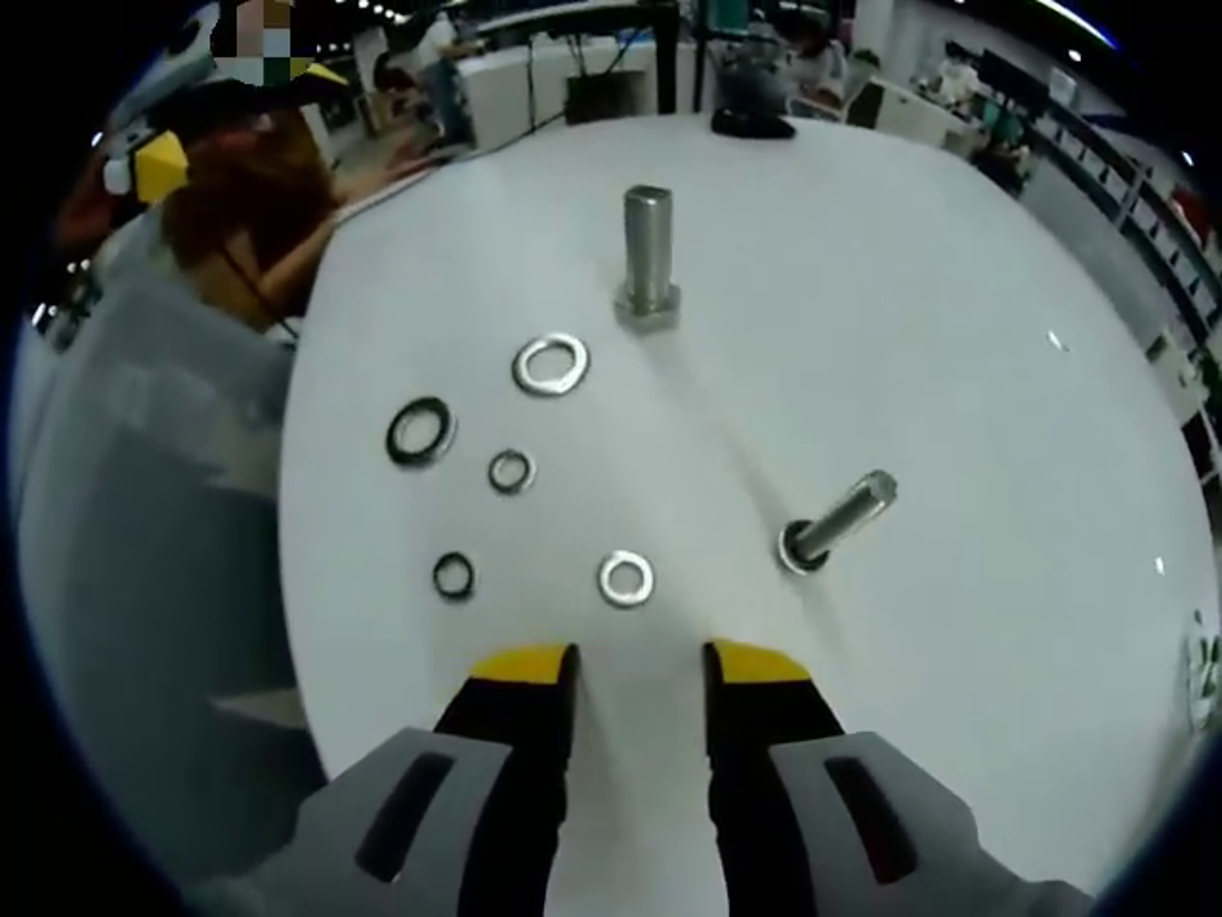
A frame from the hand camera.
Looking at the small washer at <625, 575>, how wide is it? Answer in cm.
1.9 cm
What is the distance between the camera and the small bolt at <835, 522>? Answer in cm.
10.3 cm
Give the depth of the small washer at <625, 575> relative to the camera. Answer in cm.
13.5 cm
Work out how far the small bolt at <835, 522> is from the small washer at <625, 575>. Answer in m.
0.071 m
